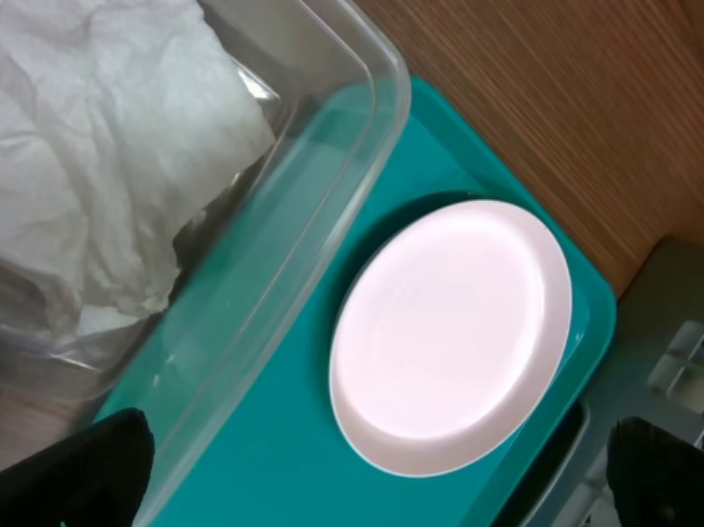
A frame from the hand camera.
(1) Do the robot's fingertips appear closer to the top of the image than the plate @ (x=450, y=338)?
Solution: No.
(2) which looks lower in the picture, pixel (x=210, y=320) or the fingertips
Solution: The fingertips.
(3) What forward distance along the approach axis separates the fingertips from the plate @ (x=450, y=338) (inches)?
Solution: About 7.8 in.
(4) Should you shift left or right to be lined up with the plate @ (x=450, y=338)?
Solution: Right!
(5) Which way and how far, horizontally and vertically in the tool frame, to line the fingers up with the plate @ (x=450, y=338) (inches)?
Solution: Right by 1.8 in and down by 4.4 in.
